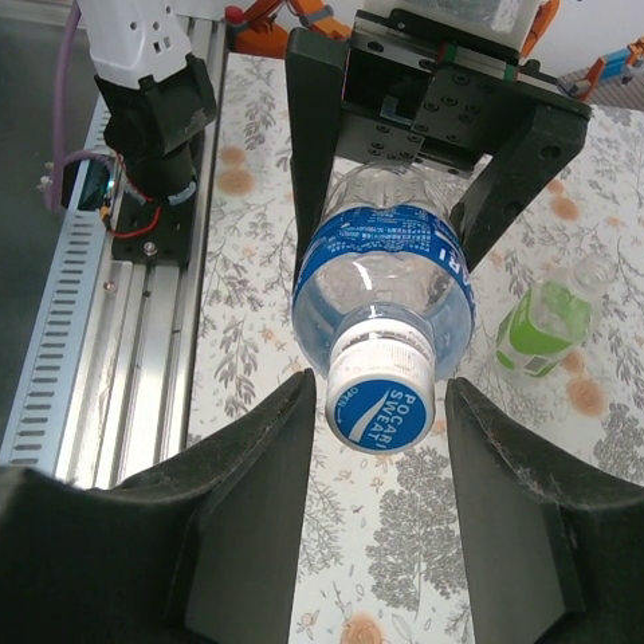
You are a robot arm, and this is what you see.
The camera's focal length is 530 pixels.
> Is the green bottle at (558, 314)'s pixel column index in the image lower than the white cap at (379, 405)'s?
No
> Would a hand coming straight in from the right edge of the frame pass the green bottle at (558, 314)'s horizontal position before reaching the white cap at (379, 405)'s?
Yes
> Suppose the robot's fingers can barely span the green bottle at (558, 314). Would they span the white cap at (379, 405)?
Yes
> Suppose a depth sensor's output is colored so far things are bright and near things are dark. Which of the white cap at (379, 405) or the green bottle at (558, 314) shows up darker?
The white cap
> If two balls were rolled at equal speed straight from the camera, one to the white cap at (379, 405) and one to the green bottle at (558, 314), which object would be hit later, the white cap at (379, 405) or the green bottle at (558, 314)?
The green bottle
